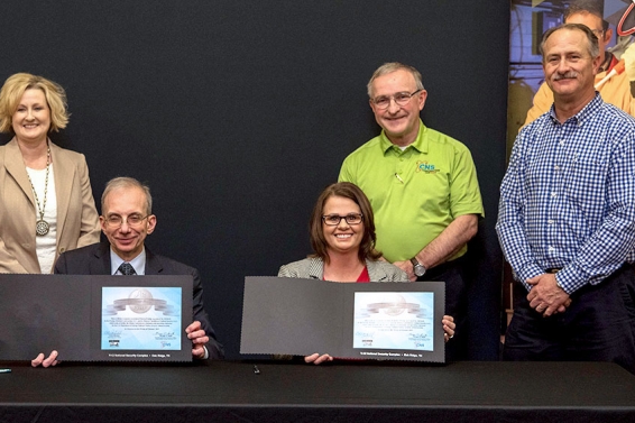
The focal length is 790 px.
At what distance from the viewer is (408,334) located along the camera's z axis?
220 cm

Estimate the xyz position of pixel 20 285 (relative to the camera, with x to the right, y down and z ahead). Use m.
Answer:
(-0.81, 0.20, 2.16)

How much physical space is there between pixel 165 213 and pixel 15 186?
0.73 meters

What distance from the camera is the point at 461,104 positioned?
3.77 meters

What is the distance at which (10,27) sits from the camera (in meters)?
3.72

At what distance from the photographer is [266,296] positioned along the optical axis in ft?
7.36

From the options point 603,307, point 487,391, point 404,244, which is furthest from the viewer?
point 404,244

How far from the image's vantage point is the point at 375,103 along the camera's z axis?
11.2 feet

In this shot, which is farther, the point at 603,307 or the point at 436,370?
the point at 603,307

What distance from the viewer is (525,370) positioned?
222 cm

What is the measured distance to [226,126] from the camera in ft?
12.4

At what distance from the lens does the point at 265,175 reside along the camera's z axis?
3.81 metres

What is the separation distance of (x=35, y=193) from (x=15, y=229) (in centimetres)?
17

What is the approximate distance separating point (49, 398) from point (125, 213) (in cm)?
86

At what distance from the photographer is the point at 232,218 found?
3.82 meters

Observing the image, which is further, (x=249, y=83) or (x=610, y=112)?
(x=249, y=83)

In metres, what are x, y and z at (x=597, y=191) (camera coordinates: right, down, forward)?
(0.99, -0.07, 2.82)

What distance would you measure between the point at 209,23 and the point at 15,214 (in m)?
1.27

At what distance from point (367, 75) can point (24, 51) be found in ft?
5.37

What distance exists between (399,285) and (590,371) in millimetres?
583

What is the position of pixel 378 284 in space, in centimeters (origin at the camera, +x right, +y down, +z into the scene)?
(17, 20, 220)

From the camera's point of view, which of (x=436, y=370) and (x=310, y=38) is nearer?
(x=436, y=370)

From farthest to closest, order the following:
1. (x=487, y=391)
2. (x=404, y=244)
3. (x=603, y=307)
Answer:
(x=404, y=244) → (x=603, y=307) → (x=487, y=391)
